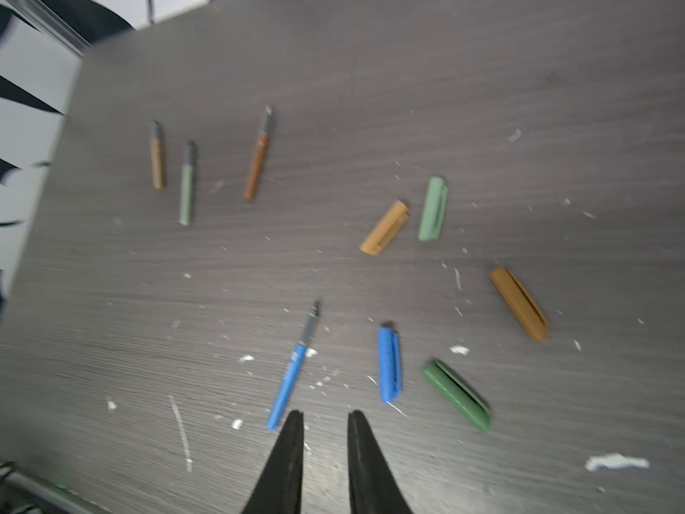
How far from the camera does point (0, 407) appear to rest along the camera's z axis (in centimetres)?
41.2

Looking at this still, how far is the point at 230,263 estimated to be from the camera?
0.342 meters

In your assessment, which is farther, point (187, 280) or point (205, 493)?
point (187, 280)

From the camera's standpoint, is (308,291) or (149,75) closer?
(308,291)

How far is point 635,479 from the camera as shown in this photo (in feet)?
0.657

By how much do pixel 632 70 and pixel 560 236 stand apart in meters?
0.150

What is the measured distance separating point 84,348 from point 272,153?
36.8cm

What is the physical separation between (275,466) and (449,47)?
1.272 ft

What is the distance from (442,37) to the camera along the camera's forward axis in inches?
12.95

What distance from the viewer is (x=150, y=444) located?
0.317 meters

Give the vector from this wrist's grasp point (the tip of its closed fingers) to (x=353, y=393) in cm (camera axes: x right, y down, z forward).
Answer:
(1.5, 6.7, 17.2)

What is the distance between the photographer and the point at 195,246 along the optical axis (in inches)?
14.41

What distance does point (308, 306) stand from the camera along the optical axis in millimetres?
299

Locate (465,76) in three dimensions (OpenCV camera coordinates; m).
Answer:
(0.126, -0.175, 0.309)

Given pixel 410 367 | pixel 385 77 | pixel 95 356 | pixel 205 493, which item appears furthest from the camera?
pixel 95 356

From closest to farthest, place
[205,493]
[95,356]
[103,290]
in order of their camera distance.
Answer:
[205,493] → [95,356] → [103,290]

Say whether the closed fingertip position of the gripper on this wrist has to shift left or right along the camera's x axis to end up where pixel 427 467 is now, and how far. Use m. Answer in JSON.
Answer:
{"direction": "right", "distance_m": 0.075}

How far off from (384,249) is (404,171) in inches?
3.13

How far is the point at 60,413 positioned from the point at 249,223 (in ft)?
1.193

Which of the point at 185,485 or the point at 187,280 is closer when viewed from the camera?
the point at 185,485

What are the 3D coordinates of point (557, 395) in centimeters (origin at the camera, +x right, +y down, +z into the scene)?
(15.9, 9.7, 22.2)

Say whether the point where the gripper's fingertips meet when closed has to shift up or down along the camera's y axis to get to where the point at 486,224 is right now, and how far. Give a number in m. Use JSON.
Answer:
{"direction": "up", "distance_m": 0.079}

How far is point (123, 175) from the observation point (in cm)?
44.8

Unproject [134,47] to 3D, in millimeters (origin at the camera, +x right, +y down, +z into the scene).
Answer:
(-398, -375, 531)

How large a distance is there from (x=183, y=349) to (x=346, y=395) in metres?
0.205

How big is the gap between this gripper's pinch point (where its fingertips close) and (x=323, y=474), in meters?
0.209

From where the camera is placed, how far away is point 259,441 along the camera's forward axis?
280mm
